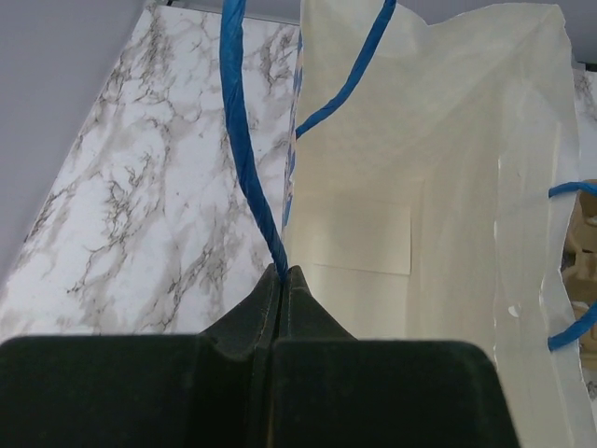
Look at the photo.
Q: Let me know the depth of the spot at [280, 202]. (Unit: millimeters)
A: ~458 mm
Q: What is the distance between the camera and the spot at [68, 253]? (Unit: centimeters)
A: ~44.4 cm
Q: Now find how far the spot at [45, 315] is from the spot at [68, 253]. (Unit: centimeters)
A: ~7.5 cm
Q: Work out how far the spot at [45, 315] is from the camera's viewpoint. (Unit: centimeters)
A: ~41.9 cm
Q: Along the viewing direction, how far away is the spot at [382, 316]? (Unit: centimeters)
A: ~38.7 cm
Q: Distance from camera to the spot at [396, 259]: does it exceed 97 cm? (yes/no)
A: no
